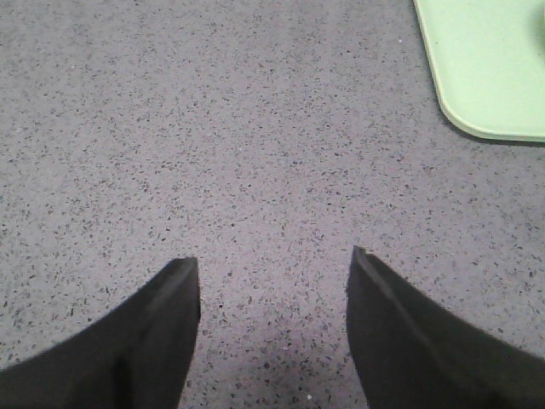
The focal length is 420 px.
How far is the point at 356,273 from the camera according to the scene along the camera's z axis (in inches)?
4.52

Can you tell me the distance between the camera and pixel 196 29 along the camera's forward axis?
37.7 centimetres

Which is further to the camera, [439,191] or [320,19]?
[320,19]

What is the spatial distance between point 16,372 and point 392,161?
0.268 meters

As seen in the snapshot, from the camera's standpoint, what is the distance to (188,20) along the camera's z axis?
1.261ft

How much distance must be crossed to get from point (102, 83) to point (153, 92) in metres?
0.042

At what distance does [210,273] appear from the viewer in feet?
0.805

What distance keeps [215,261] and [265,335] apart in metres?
0.052

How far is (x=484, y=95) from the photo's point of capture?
339mm

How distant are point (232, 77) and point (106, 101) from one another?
10.0cm

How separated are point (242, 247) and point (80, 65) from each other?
0.704 ft

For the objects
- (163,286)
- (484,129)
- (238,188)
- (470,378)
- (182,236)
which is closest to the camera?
(470,378)

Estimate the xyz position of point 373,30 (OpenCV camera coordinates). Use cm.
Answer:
(9.2, -14.2, 38.6)

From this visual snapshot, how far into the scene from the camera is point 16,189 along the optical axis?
27.5cm

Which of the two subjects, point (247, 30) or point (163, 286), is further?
point (247, 30)

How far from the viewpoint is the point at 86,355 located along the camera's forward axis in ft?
0.228

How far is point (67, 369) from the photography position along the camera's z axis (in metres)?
0.066

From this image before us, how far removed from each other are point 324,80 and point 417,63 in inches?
3.38

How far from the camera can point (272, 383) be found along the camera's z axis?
0.701ft

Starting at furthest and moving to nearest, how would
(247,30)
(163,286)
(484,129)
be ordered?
(247,30) > (484,129) > (163,286)

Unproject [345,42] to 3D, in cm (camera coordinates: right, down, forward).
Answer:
(6.4, -12.8, 37.4)

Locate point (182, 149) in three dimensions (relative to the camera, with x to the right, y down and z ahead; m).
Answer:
(-0.065, -0.026, 0.298)
